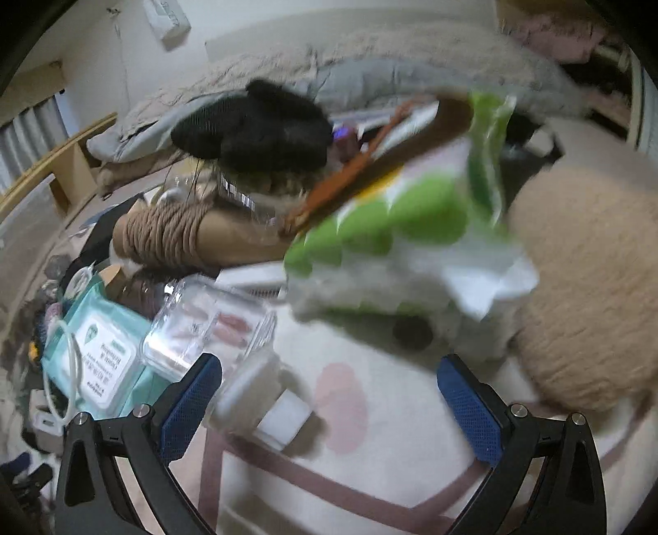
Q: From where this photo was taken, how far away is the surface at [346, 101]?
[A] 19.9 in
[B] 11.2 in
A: A
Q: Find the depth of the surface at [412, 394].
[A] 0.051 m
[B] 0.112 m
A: B
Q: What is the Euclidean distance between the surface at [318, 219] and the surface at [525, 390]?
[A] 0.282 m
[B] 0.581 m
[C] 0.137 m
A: C
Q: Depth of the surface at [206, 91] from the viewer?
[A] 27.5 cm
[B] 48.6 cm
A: B
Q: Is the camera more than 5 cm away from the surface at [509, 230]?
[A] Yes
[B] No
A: A
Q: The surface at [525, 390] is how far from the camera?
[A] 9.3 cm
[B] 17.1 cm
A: A
